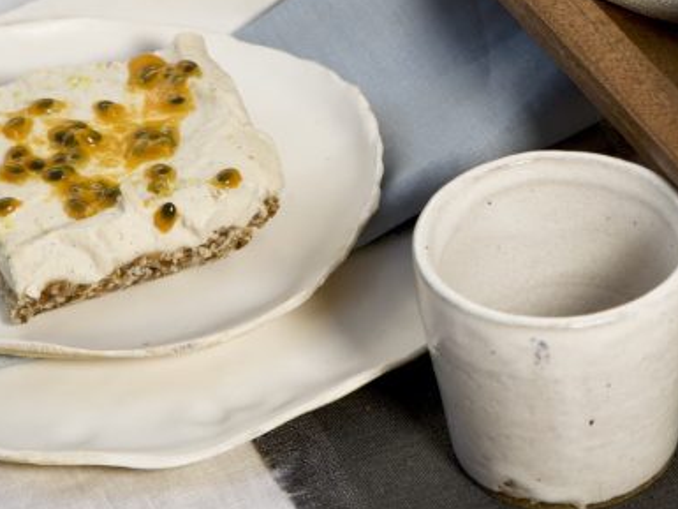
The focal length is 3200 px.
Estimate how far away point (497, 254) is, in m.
0.91
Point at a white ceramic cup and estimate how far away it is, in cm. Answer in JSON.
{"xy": [559, 323], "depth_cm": 85.3}
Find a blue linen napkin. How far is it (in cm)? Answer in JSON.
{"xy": [428, 67], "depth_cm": 103.8}
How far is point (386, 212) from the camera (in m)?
0.98
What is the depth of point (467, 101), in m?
1.02
